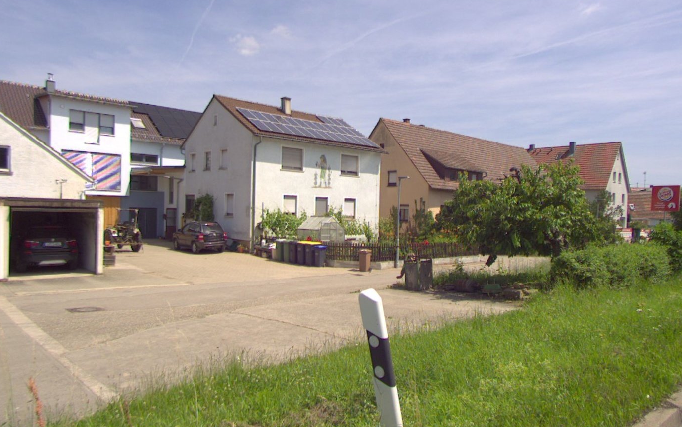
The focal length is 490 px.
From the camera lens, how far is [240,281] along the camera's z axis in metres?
16.9

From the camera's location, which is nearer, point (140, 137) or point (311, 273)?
point (311, 273)

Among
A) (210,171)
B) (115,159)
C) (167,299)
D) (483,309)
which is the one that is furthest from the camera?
(115,159)

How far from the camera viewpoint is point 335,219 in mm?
32182

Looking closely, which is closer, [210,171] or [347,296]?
[347,296]

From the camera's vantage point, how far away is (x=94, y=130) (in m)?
33.1

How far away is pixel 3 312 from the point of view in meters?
10.5

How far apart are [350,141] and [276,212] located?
7.58 metres

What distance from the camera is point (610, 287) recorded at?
38.4 ft

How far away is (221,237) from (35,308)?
635 inches

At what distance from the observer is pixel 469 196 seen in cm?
1494

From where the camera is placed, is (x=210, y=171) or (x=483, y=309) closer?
(x=483, y=309)

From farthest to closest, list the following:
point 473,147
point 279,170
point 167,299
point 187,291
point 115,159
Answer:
point 473,147
point 115,159
point 279,170
point 187,291
point 167,299

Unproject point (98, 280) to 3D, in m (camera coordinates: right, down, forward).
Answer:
(-7.85, 2.10, 15.64)

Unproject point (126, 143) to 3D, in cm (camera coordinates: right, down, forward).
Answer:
(-1512, -474, 3432)

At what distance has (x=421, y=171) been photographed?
39.2 meters

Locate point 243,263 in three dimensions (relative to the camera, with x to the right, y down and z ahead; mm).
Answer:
(-4613, 2282, 23001)

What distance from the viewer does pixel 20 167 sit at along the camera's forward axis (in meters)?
20.1

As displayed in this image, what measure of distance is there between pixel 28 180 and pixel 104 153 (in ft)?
45.2

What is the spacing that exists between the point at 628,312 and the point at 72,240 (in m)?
16.9

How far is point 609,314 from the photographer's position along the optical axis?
7449 mm

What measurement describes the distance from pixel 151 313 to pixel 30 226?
8750 mm

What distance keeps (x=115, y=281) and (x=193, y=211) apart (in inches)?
662
